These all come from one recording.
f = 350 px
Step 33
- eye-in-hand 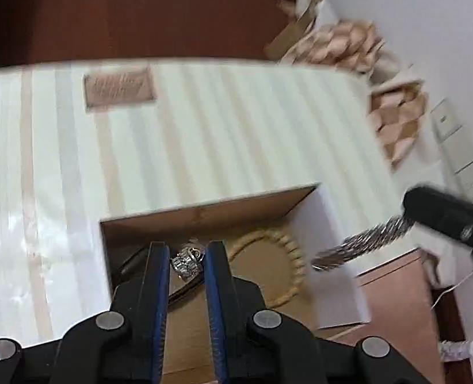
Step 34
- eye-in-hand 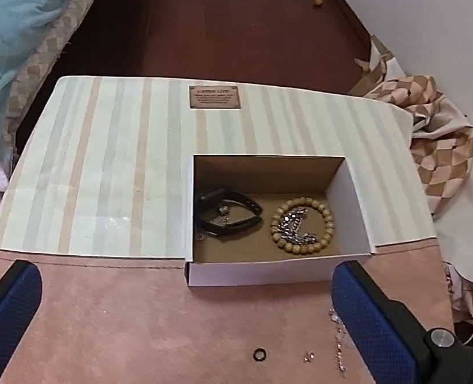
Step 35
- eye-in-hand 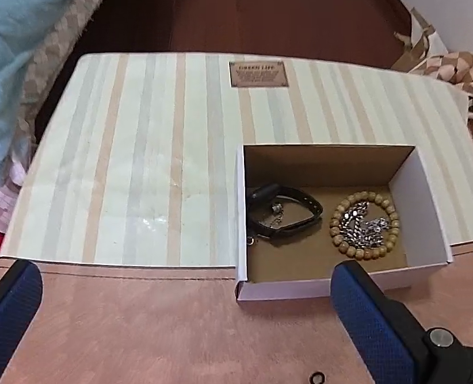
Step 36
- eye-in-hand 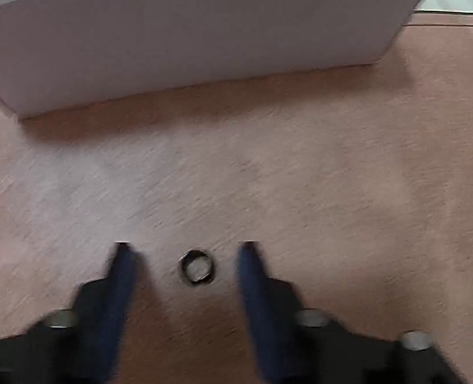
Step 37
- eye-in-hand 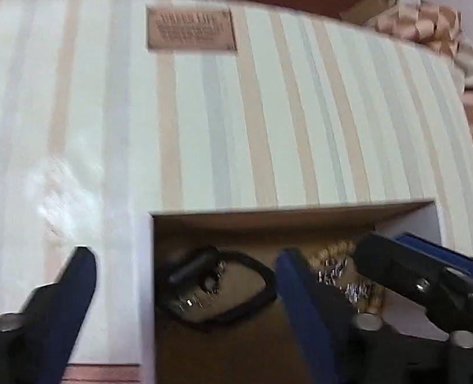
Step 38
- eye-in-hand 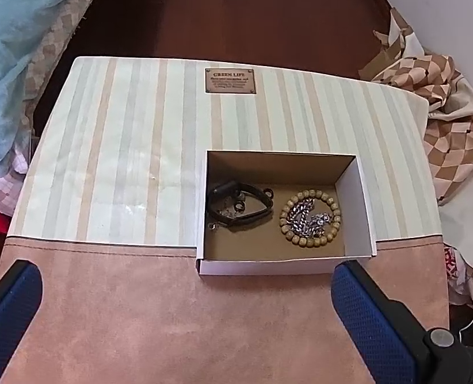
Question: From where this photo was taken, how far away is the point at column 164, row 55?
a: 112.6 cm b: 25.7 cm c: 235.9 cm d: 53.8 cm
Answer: a

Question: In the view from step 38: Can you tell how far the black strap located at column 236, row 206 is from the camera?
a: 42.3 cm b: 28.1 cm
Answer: a

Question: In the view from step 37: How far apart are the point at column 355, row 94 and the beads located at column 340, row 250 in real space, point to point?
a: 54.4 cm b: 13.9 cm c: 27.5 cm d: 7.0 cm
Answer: b

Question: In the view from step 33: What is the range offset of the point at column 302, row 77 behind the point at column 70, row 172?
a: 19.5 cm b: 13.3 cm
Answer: b

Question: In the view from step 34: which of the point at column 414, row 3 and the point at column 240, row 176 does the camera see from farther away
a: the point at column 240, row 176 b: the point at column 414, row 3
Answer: b

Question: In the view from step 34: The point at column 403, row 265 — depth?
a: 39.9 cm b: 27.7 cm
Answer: a

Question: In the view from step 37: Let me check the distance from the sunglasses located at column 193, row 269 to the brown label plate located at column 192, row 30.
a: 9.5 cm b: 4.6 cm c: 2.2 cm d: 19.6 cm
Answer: d

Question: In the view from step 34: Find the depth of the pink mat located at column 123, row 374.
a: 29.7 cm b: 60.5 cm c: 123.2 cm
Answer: a

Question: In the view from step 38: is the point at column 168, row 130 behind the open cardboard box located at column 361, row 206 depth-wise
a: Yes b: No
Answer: a

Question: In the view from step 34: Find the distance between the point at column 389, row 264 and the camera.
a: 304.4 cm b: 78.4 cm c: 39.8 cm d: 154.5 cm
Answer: c

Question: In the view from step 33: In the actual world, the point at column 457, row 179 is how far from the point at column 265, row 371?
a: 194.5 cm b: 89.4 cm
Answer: b

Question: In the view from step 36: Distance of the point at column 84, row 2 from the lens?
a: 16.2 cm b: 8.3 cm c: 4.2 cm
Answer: b

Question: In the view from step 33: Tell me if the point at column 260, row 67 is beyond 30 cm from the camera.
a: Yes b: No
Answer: a

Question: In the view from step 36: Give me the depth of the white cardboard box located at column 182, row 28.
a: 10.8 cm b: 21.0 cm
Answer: a

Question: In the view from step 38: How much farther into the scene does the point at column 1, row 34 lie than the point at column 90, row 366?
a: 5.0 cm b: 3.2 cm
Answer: a

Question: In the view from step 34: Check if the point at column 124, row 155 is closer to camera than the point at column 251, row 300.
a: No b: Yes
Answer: a

